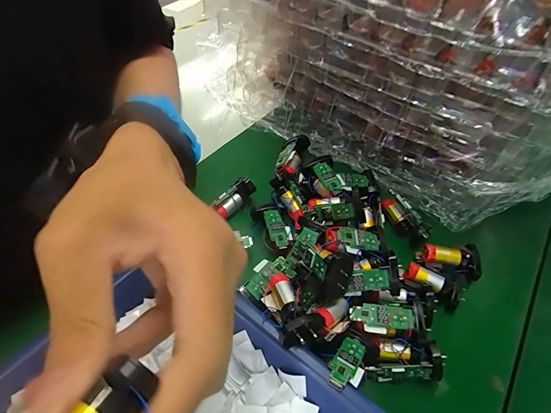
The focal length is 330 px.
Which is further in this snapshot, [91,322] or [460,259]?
[460,259]

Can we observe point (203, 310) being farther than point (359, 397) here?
No

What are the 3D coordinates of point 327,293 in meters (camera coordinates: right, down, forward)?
(0.037, 0.063, 0.239)

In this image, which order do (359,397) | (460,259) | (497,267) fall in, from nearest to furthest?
1. (359,397)
2. (460,259)
3. (497,267)

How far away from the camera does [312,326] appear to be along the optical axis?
220 mm

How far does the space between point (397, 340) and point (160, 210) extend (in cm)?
19.8

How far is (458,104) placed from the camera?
254mm

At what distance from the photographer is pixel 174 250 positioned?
0.115 meters

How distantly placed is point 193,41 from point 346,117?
306 mm

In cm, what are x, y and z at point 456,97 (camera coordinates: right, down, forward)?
(13.6, -8.2, 25.1)

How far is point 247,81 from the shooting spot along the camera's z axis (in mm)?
402

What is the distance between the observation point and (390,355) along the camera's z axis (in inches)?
9.39

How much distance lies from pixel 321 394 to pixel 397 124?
232 mm

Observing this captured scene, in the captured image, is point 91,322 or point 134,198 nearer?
point 91,322

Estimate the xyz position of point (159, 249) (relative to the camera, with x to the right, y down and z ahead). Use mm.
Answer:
(-41, 15, 119)

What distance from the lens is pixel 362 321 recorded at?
23.5 cm

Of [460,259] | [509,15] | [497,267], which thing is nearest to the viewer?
[509,15]

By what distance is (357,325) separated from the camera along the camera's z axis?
0.793ft

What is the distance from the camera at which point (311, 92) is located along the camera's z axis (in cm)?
36.2

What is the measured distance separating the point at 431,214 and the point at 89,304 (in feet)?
1.021

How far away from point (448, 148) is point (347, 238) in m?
0.128

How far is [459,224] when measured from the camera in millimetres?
321

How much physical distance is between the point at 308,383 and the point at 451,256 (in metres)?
0.167
